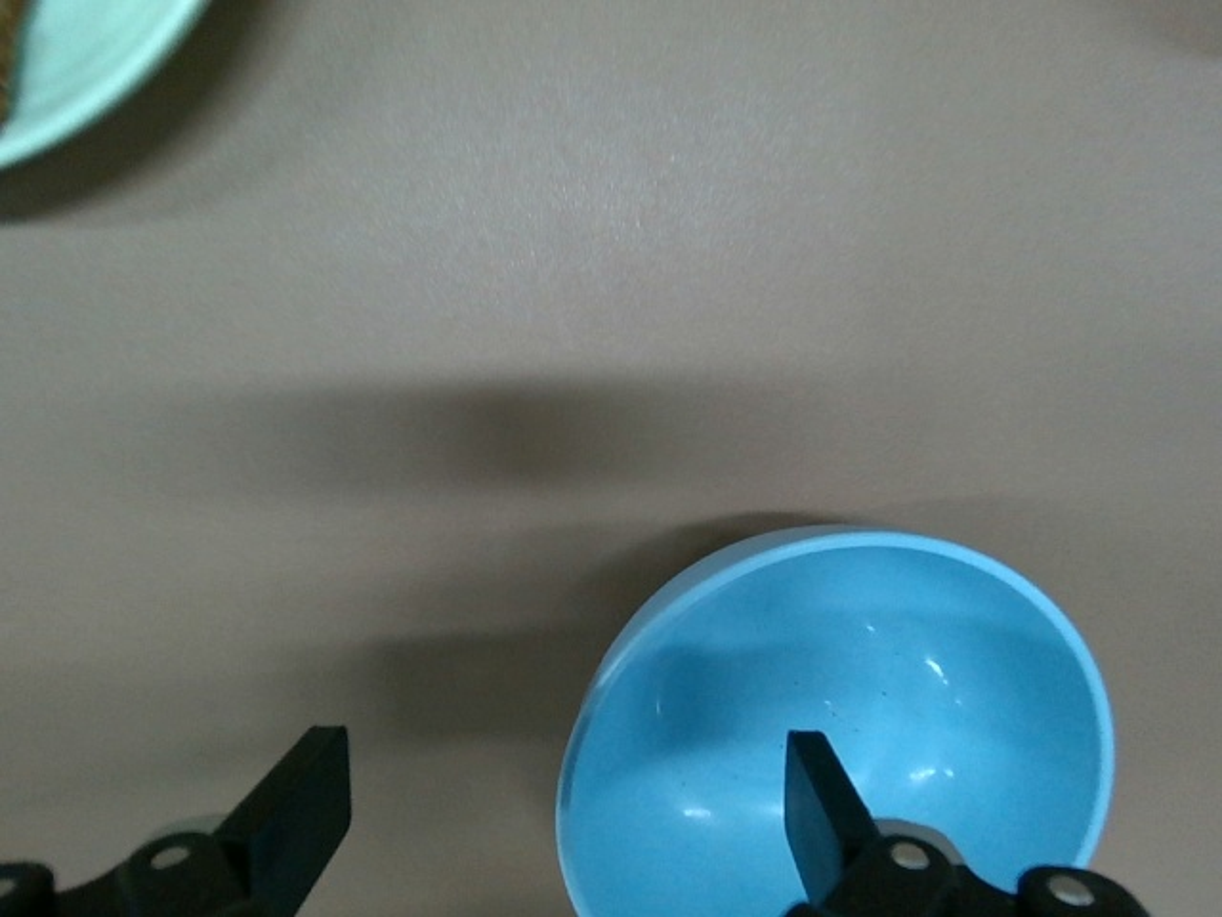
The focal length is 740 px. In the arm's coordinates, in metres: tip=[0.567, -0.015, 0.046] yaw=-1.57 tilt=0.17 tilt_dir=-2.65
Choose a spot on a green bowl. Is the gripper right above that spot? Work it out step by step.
Green bowl: at (86, 52)
Where the gripper would land: (570, 746)
Offset right in the picture ≈ -0.100 m
Offset up in the picture ≈ 0.153 m
Picture right, in the arm's axes = (cos(yaw), sin(yaw)) = (cos(-1.57), sin(-1.57)) = (0.001, -1.000)
Picture up, in the arm's axes = (-sin(yaw), cos(yaw)) = (1.000, 0.001)
Move = offset right × picture right + offset up × picture up = -0.100 × (0.001, -1.000) + 0.153 × (1.000, 0.001) = (0.153, 0.100) m
Target = tip + move = (0.567, -0.015) + (0.153, 0.100) = (0.720, 0.085) m
Length of the move = √(0.153² + 0.100²) = 0.183 m
Lined up (within 0.02 m)? 0.183 ≥ 0.02, so no
